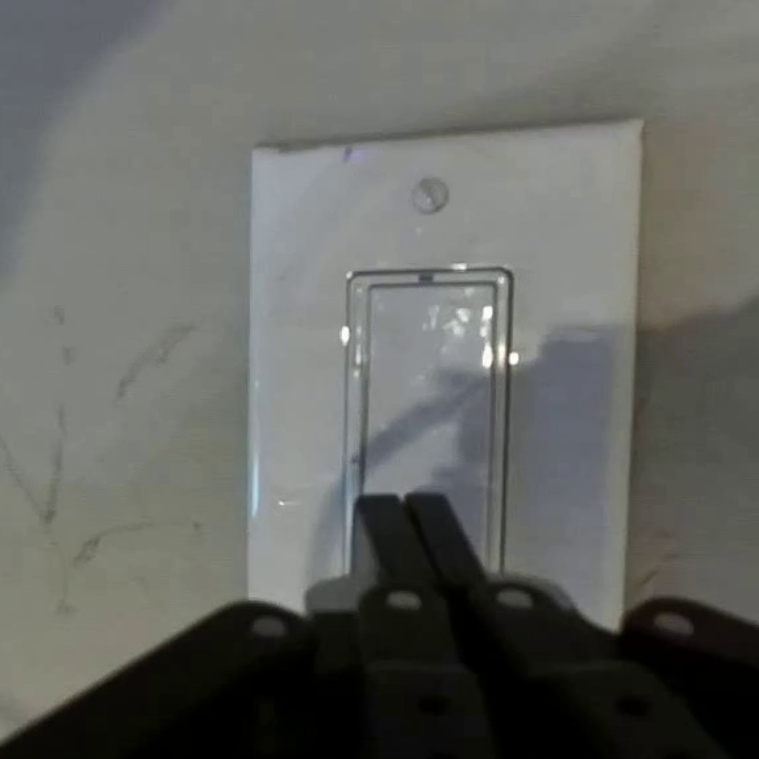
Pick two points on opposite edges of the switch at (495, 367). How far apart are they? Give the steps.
True size ≈ 7.9 cm
Edge pixels: (248, 363), (633, 370)
Size in pixels = sqrt((633 - 248)^2 + (370 - 363)^2) = 385 px
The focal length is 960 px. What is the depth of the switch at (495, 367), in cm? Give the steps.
Depth = focal length * true size / size in pixels = 960 * 7.9 / 385 = 19.7 cm
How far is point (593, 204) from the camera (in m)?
0.187
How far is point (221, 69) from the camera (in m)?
0.212
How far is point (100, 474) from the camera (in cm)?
23.3
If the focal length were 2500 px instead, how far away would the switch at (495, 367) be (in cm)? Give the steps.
Depth = focal length * true size / size in pixels = 2500 * 7.9 / 385 = 51.3 cm
